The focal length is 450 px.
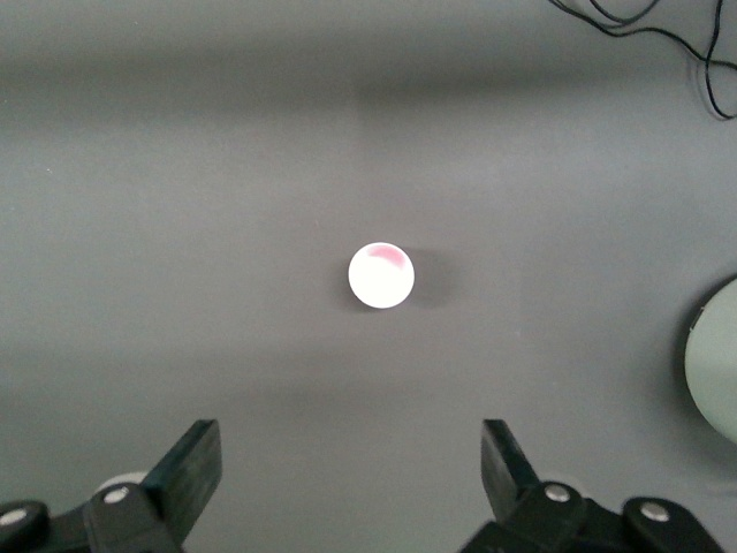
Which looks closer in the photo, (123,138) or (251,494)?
(123,138)

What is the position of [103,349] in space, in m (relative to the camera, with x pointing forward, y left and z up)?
(0.660, 0.401, -0.107)

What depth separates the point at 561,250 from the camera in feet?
1.901

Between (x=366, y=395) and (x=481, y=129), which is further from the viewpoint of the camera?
(x=366, y=395)

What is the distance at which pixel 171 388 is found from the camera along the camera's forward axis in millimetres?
658

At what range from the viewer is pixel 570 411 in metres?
0.606

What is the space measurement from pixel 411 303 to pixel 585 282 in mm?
229

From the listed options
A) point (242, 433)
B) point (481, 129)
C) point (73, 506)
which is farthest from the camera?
point (73, 506)

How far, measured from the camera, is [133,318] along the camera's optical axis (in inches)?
25.56

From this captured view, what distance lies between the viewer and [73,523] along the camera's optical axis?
10.5cm

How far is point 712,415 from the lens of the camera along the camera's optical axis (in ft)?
1.791

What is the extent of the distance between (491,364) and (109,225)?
57.3cm

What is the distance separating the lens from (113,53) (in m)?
0.601

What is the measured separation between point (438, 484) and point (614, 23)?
25.49 inches

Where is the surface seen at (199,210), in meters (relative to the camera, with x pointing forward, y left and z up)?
(0.618, 0.239, 0.095)

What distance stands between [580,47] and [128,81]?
595 millimetres

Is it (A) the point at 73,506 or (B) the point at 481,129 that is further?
(A) the point at 73,506

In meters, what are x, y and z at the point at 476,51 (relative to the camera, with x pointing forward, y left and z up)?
(0.558, -0.132, 0.286)

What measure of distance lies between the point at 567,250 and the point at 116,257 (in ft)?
2.053

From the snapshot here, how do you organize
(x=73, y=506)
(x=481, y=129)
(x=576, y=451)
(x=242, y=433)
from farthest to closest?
(x=73, y=506)
(x=242, y=433)
(x=576, y=451)
(x=481, y=129)

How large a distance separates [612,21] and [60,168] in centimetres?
76.0

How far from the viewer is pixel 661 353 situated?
58.4cm

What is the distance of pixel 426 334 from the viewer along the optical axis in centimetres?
61.2
